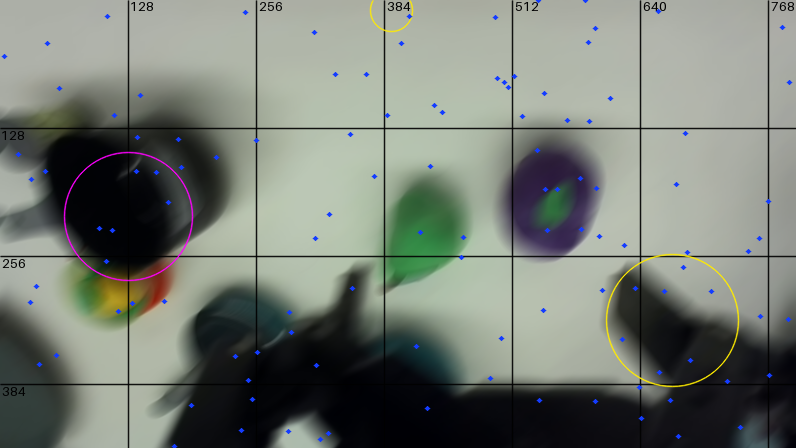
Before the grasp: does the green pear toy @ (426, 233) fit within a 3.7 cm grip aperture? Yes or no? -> no
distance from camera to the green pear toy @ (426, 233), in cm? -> 33.8 cm
